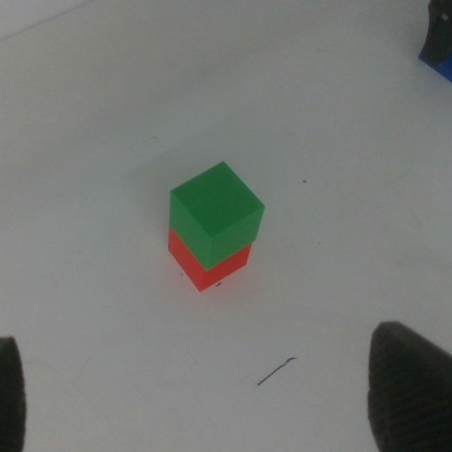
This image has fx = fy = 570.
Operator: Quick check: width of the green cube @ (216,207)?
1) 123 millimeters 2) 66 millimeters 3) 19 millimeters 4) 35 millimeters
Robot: 2) 66 millimeters
